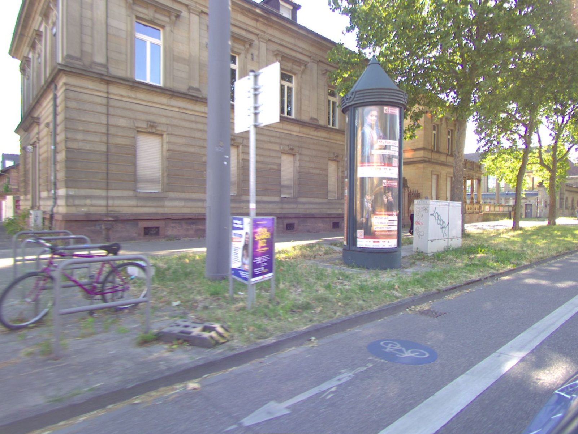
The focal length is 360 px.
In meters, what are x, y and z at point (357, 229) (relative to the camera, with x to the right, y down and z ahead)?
(1.72, 0.31, 9.09)

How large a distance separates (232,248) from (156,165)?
925 centimetres

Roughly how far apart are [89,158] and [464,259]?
1189 centimetres

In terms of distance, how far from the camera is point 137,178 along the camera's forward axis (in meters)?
12.9

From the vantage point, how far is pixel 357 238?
30.1 feet

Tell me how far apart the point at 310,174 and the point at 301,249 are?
8.37m

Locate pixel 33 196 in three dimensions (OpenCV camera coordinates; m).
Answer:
(-11.98, -0.92, 16.46)

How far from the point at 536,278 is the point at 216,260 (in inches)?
285

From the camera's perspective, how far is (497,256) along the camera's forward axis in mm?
10758

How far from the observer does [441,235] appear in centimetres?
1165

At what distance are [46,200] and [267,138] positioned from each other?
9342 millimetres

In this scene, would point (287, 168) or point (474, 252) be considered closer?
point (474, 252)

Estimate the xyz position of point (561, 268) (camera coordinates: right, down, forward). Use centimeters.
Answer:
(738, 134, 997)

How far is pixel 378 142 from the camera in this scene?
8876mm

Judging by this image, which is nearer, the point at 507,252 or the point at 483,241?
the point at 507,252

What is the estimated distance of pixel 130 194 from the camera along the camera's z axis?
12.4 meters

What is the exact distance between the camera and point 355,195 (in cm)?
915

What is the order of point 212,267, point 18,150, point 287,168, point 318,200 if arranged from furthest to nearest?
1. point 18,150
2. point 318,200
3. point 287,168
4. point 212,267

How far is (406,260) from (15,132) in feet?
74.0

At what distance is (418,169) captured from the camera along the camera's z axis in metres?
27.1

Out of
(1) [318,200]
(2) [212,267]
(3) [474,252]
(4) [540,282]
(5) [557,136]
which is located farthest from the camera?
(5) [557,136]

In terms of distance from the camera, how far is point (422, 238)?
11.3 meters

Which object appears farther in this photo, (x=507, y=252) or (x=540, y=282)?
(x=507, y=252)
